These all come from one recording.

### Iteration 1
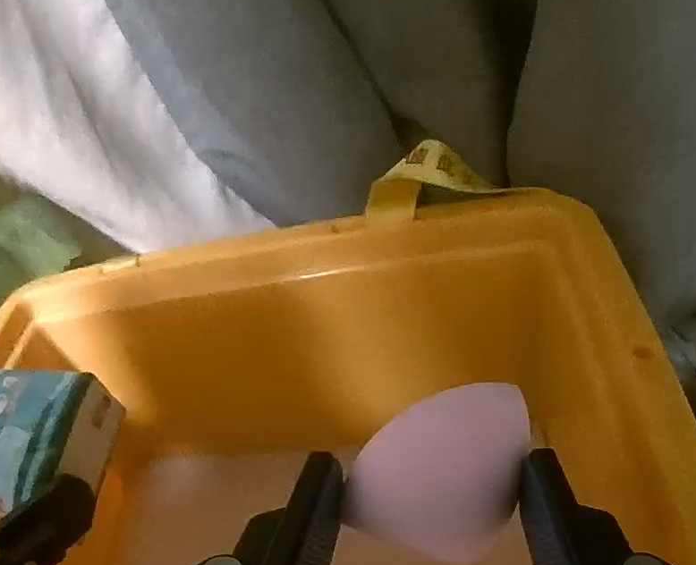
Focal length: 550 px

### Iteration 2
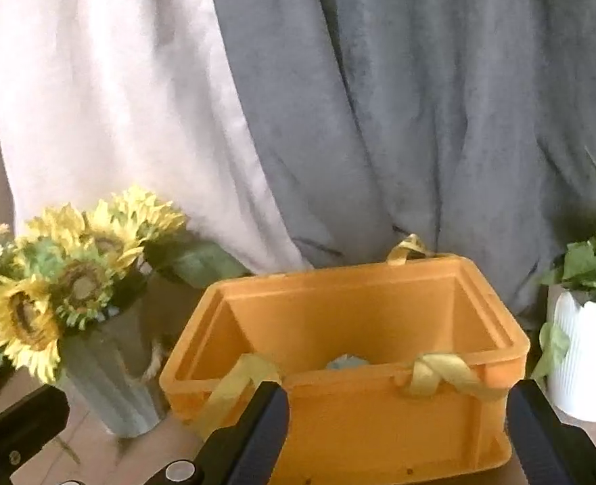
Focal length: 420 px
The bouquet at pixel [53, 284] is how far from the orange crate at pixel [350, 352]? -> 32.4 centimeters
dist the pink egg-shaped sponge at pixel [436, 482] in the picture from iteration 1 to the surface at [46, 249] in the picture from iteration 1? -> 25.5 centimeters
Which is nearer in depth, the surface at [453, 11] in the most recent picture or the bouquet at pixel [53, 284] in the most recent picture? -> The bouquet at pixel [53, 284] in the most recent picture
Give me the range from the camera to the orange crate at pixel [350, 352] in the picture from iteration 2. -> 46.2 centimeters
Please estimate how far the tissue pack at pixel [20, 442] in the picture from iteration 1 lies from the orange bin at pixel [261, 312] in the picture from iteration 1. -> 12.3 centimeters
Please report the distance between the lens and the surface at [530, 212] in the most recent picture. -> 39.4 centimeters
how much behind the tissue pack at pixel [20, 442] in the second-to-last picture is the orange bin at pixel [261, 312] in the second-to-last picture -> 9.8 centimeters
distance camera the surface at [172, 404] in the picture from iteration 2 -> 29.9 centimeters
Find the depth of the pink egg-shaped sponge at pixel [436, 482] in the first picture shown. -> 10.8 centimeters
